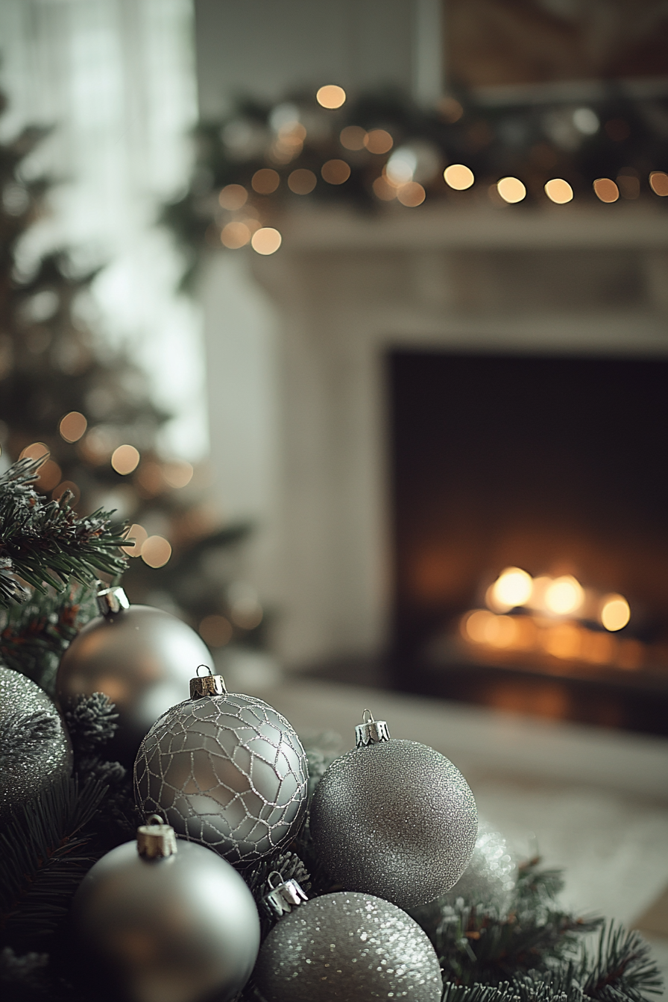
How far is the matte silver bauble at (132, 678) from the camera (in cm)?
69.1
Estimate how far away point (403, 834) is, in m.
0.622
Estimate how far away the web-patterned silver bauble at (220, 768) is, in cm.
59.7
